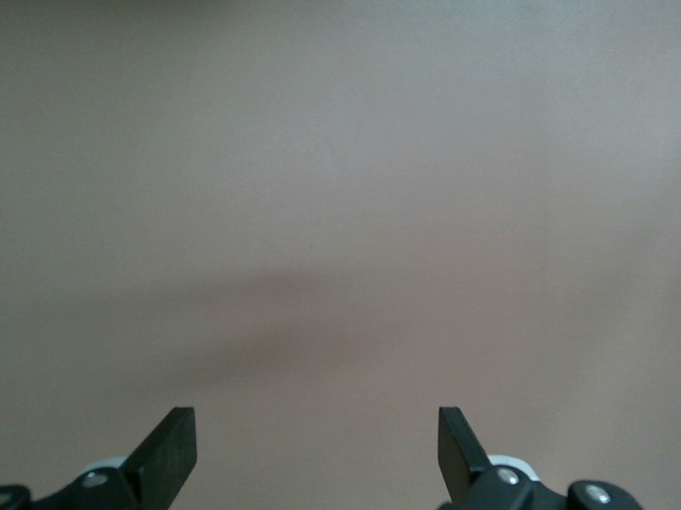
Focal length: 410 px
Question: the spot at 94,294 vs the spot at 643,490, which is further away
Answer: The spot at 643,490.

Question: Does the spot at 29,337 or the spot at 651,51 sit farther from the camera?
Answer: The spot at 651,51.

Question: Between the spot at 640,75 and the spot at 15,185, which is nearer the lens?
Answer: The spot at 15,185.

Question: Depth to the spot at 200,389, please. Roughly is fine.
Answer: ~0.49 m.

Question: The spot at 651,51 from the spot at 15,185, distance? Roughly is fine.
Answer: ~0.79 m.

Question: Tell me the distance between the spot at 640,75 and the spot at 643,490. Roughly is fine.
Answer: ~0.61 m.

